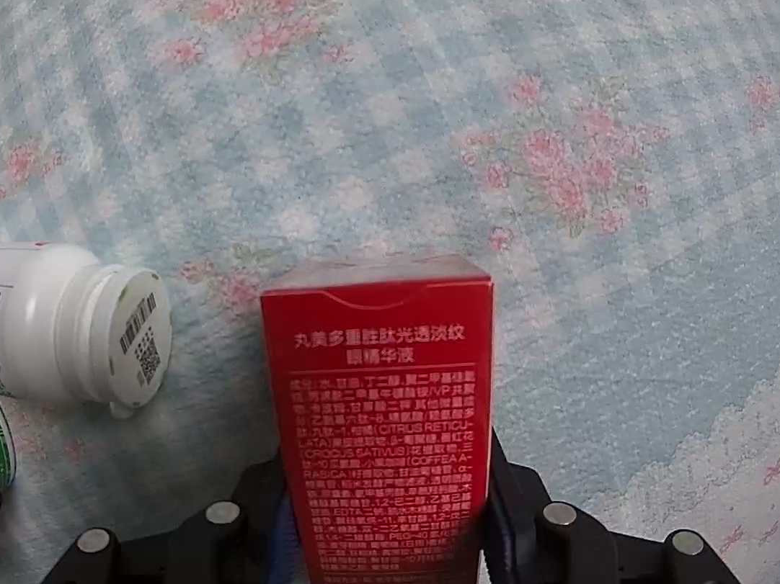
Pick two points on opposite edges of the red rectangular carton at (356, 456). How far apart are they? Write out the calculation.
Physical size ≈ 4.0 cm
Edge pixels: (283, 461), (489, 449)
Apparent size = √((489 - 283)² + (461 - 449)²) = 206 px
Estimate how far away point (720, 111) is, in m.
0.110
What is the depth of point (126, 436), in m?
0.129
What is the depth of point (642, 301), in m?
0.122
